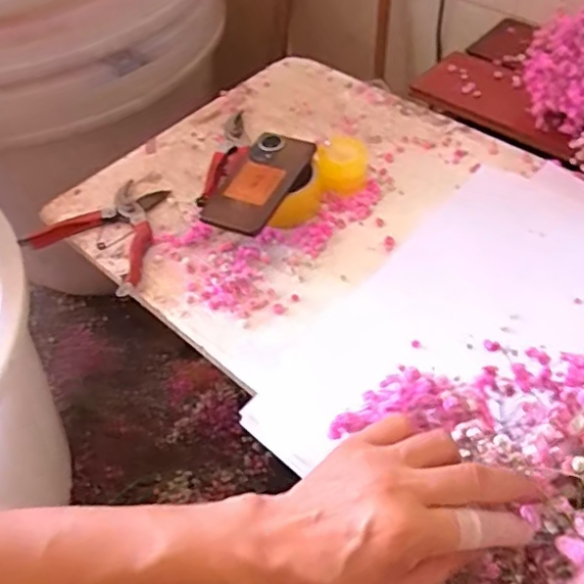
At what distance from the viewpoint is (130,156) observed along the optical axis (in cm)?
84.6

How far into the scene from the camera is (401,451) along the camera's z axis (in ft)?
1.155

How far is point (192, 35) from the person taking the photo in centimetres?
104.4

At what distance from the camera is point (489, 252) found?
2.190ft

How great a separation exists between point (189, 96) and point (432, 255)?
1.978 ft

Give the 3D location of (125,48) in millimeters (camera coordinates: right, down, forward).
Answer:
(-258, -377, 942)

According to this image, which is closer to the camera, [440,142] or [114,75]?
[440,142]

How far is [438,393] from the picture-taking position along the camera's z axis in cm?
44.6

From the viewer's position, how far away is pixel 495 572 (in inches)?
16.37

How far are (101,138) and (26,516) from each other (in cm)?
78.4

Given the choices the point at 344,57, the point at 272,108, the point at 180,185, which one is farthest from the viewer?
the point at 344,57

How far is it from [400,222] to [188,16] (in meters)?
0.564

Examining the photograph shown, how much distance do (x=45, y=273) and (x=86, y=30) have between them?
72.3 cm

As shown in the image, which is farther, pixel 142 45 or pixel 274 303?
pixel 142 45

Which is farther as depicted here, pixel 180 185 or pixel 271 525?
pixel 180 185

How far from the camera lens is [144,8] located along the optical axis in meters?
0.929

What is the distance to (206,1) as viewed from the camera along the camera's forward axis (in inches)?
41.23

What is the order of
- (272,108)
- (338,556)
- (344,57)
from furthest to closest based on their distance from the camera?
(344,57) > (272,108) > (338,556)

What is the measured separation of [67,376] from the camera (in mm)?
1373

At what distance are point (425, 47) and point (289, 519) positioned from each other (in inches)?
40.26

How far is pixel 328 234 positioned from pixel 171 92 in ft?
1.627

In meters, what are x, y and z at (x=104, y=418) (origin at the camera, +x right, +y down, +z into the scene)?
(-0.376, 0.253, 1.223)

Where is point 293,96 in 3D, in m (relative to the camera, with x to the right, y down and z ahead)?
(0.002, -0.290, 0.903)
